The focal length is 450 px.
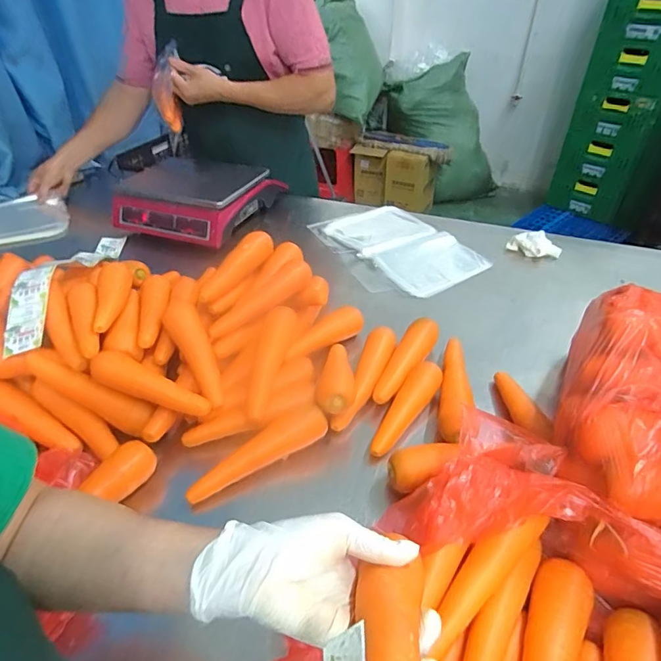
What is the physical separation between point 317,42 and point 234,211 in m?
0.438

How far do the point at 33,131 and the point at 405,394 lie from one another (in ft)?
4.202

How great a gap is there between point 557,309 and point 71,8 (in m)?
1.447

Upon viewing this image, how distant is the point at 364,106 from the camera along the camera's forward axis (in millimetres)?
2507

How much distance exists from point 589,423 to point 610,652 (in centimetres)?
18.6

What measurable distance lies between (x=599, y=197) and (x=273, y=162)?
6.625 feet

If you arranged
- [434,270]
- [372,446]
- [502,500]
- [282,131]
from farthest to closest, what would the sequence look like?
[282,131]
[434,270]
[372,446]
[502,500]

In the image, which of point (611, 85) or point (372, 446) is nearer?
point (372, 446)

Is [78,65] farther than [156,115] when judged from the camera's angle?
No

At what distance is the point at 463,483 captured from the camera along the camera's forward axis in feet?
1.339

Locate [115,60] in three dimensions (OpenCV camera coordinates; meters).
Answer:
(-0.633, -0.795, 1.336)

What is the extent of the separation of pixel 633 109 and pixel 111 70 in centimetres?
234.0

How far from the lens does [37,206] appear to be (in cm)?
115.6

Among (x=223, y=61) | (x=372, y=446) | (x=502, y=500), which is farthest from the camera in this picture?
(x=223, y=61)

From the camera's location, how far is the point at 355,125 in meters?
2.642

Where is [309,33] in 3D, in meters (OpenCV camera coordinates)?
(-0.046, -0.661, 1.013)

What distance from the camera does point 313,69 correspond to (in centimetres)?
105.3

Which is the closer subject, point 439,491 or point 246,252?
point 439,491

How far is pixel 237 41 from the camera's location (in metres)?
1.012

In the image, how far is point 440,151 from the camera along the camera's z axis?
2566 mm

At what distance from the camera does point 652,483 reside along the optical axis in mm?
372

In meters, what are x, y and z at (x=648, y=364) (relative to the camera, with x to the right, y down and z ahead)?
(0.325, 0.035, 0.464)

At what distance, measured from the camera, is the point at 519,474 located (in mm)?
414
